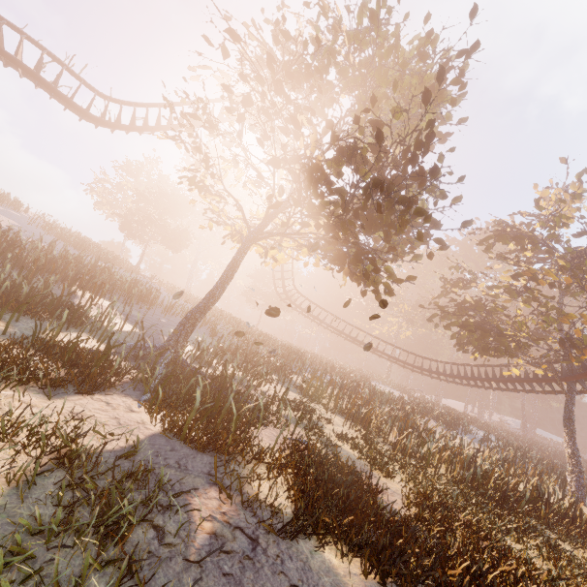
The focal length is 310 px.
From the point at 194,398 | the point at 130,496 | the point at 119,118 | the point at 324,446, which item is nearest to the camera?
the point at 130,496

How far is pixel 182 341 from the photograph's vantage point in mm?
10663

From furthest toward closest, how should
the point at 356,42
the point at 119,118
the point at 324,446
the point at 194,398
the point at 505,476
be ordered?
the point at 119,118, the point at 505,476, the point at 356,42, the point at 324,446, the point at 194,398

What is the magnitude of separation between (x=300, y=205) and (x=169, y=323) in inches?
440

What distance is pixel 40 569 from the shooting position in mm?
2533

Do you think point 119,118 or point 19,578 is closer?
point 19,578

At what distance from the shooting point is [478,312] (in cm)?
2248

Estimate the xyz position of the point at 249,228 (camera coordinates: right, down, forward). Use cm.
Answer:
(-171, -255, 1188)

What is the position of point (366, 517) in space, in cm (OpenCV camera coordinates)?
(131, 402, 568)

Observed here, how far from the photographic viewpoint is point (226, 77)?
8.93m

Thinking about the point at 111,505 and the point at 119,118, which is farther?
the point at 119,118

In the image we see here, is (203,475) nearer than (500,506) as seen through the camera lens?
Yes

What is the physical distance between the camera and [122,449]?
4979mm

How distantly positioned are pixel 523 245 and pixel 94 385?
2362 centimetres

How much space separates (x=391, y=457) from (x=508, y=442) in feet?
75.2

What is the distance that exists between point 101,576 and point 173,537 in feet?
2.88

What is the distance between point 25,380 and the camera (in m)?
5.53

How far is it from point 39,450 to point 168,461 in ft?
5.94

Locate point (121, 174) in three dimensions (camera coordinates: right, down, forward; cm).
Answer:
(-2757, -1910, 4894)

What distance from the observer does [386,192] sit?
31.2ft

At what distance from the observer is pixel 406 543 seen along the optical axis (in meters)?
5.52

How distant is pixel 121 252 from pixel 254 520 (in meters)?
53.3

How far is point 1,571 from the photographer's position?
2484 mm
